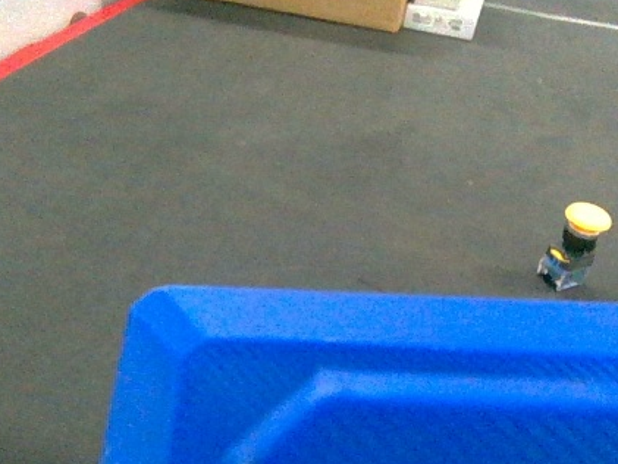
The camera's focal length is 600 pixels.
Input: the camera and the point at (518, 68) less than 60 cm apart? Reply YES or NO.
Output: NO.
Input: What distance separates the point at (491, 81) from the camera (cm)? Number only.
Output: 104.6
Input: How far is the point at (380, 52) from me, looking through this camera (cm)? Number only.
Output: 110.3
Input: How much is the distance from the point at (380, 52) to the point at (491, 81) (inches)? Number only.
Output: 8.0
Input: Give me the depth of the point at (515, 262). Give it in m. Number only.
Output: 0.608
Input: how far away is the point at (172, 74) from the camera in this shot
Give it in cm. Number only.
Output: 93.3
